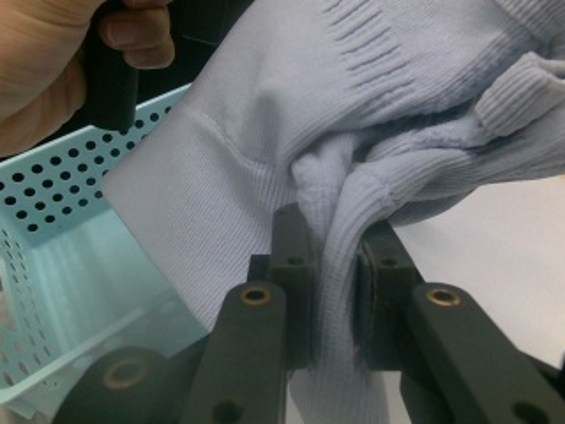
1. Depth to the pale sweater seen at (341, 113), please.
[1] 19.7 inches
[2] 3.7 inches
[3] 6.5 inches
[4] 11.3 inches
2
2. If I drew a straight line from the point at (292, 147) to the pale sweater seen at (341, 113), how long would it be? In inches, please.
0.7 inches
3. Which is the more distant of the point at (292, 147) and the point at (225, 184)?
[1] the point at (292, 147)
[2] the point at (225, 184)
2
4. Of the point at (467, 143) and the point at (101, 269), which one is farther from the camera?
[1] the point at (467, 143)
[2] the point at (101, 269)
2
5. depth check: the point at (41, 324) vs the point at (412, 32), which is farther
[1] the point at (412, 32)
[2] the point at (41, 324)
2
